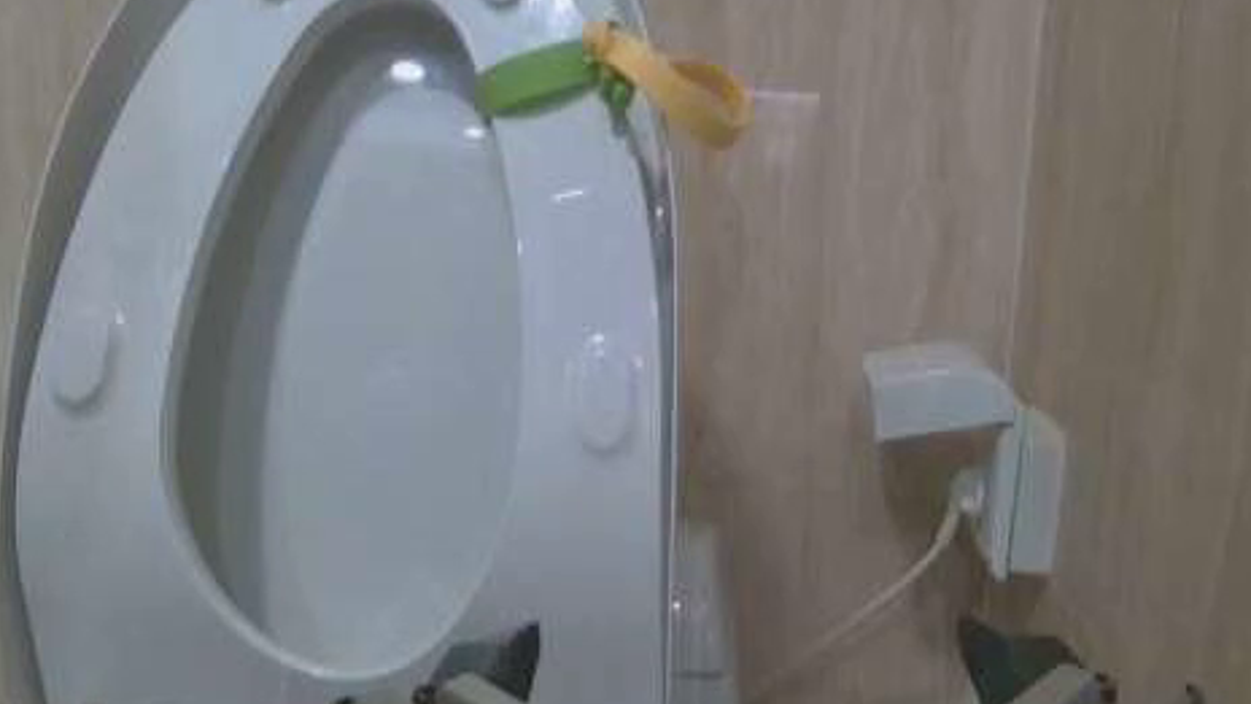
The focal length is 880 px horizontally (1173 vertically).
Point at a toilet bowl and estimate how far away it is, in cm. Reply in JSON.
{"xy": [343, 419], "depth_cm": 55.4}
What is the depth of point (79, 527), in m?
0.489
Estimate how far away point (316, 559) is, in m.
0.554
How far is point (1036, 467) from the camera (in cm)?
68.5
